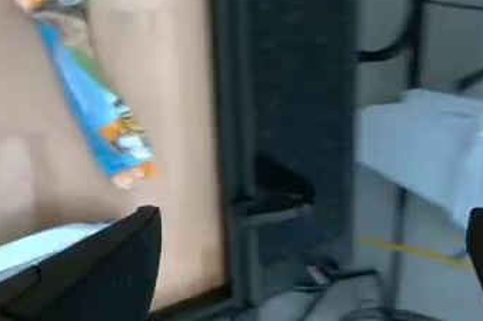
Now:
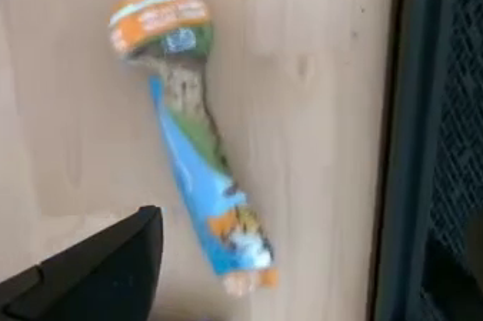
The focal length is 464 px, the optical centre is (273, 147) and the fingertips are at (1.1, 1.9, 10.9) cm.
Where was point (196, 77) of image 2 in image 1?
[82, 23]
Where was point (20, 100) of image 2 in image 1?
out of view
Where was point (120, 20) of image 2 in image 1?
out of view
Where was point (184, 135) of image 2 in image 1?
[78, 64]
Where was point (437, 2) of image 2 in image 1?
out of view
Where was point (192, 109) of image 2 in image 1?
[82, 45]
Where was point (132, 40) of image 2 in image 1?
out of view
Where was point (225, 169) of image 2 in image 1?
[110, 88]
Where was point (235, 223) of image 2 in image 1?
[121, 129]
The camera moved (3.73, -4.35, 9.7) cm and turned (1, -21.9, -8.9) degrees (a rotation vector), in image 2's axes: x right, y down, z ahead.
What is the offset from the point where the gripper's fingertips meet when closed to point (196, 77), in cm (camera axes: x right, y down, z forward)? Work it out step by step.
In image 1: (82, 23)
Lens distortion: small
Corrected for the turn = (82, 23) rotated by (-1, 21.9, 8.9) degrees = (288, 27)
Shift in x = 288 - 196 = 92 px
Pixels from centre = 288 - 273 = 15 px
Depth = (focal length · move right - pixels from centre · move ahead) / shift = (464 · 3.73 - 15 · 9.7) / 92 = (1730.72 - 145.5) / 92 = 1585.22 / 92 = 17.2 cm
Right of the camera = (x - centre x) · depth / focal length = (196 - 273) · 17.2 / 464 = -2.9 cm
Down from the camera = (y - centre y) · depth / focal length = (77 - 147) · 17.2 / 464 = -2.6 cm
Offset = (right, down, depth) - fingertips = (-2.9, -2.6, 17.2) - (1.1, 1.9, 10.9) = (-4.0, -4.5, 6.3) cm
Would the fingertips close on that exact spot? no
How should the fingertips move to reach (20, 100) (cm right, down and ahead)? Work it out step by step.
In image 1: out of view, so can't triangulate
Depth ≈ 18.7 cm
Right of the camera = (x - centre x) · depth / focal length = (20 - 273) · 18.7 / 464 = -10.2 cm
Down from the camera = (y - centre y) · depth / focal length = (100 - 147) · 18.7 / 464 = -1.9 cm
Offset = (right, down, depth) - fingertips = (-10.2, -1.9, 18.7) - (1.1, 1.9, 10.9) = (-11.3, -3.8, 7.8) cm
Would the fingertips close on that exact spot? no
